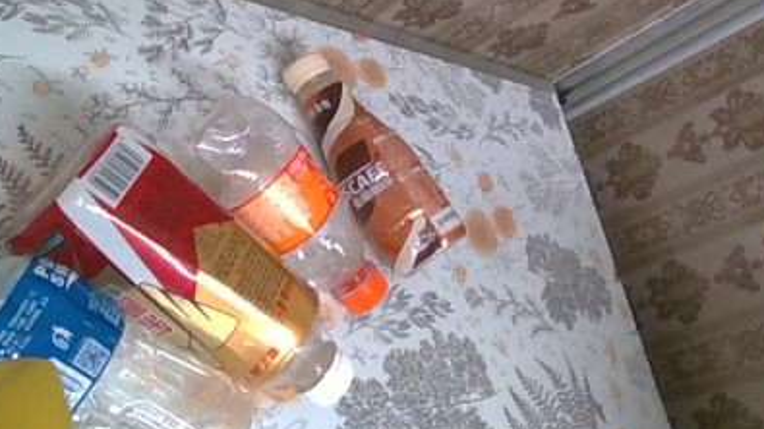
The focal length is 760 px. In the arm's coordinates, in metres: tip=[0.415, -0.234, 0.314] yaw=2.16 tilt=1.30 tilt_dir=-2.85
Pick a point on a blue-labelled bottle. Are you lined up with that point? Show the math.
Blue-labelled bottle: pixel (43, 327)
Spot straight below the gripper: below the image
Gap right in the image ≈ 0.019 m
Gap up in the image ≈ 0.092 m
Image right, in the arm's axes = (cos(yaw), sin(yaw)) = (cos(2.16), sin(2.16)) = (-0.556, 0.831)
Image up, in the arm's axes = (-sin(yaw), cos(yaw)) = (-0.831, -0.556)
Move = gap right × image right + gap up × image up = 0.019 × (-0.556, 0.831) + 0.092 × (-0.831, -0.556) = (-0.087, -0.035) m
New position = tip + move = (0.415, -0.234) + (-0.087, -0.035) = (0.328, -0.269) m
Distance to move = √((-0.087)² + (-0.035)²) = 0.094 m
Lined up (within 0.02 m)? 0.094 ≥ 0.02, so no
